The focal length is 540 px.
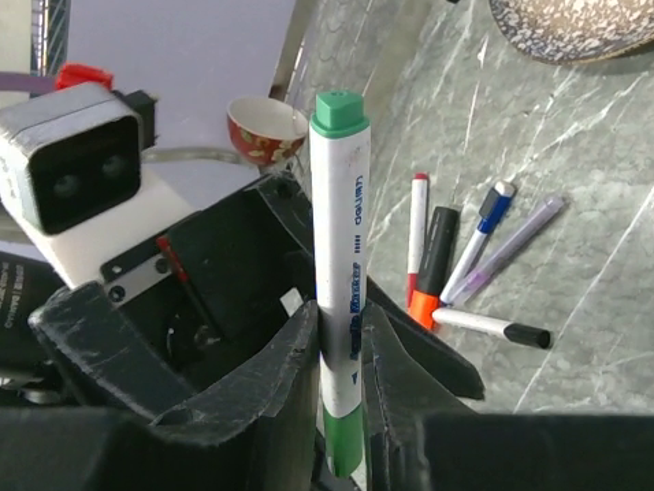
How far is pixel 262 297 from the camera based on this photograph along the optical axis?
225 mm

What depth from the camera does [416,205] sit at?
483mm

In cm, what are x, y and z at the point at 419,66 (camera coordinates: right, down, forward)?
(9.3, -18.0, 53.5)

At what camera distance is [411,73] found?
21.60 inches

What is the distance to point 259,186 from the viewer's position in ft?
0.736

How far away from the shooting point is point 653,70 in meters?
0.283

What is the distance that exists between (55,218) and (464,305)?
0.987 feet

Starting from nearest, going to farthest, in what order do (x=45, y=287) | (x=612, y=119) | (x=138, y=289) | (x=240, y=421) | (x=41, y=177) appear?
1. (x=240, y=421)
2. (x=41, y=177)
3. (x=138, y=289)
4. (x=45, y=287)
5. (x=612, y=119)

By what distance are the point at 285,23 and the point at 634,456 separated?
0.868 metres

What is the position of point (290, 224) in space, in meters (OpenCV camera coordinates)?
(-0.015, -0.008, 0.224)

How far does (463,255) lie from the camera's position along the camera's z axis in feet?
1.339

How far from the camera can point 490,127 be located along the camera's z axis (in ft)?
1.351

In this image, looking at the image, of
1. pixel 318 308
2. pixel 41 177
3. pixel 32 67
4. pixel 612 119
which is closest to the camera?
pixel 318 308

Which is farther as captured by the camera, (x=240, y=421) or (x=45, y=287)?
(x=45, y=287)

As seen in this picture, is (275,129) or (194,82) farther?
(194,82)

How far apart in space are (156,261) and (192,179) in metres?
0.694

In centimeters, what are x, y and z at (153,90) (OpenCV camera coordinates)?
(-25.9, -23.2, 82.2)

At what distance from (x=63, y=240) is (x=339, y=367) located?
119 millimetres

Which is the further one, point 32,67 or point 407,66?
point 407,66

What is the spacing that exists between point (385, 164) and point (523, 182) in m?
0.222

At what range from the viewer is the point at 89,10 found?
761 millimetres

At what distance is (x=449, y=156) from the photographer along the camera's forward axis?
0.461 meters

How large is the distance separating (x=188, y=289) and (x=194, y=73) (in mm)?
686
